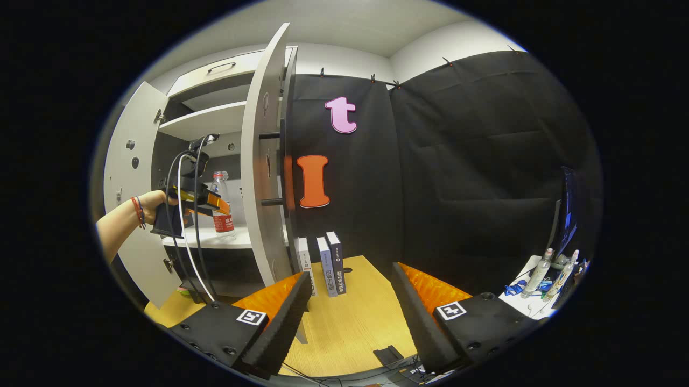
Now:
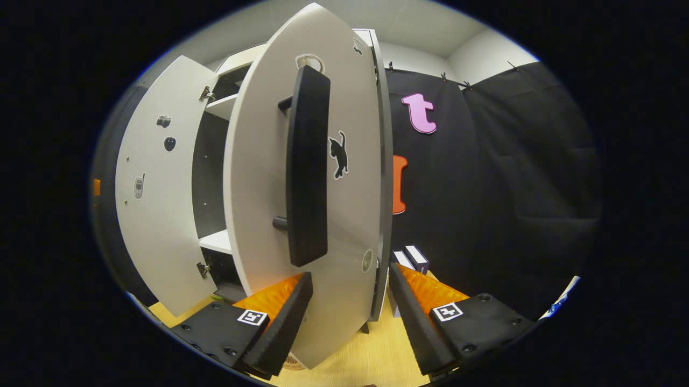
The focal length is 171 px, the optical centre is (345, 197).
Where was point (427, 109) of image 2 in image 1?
[349, 111]
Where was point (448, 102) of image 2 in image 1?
[372, 102]
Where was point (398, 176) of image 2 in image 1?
[320, 173]
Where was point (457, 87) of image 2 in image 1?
[385, 87]
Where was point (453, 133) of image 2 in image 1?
[374, 130]
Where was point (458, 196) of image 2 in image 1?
[379, 186]
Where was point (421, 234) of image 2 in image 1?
[347, 222]
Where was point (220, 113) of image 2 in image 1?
[173, 133]
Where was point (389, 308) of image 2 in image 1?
[326, 289]
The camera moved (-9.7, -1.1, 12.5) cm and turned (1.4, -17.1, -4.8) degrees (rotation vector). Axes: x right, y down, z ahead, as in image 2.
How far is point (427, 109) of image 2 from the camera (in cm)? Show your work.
Same point in image 1: (349, 111)
Lens distortion: too large to triangulate
Depth by eye ≈ 68.4 cm
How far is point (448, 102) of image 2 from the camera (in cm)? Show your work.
Same point in image 1: (372, 102)
Lens distortion: too large to triangulate
Depth by eye ≈ 67.1 cm
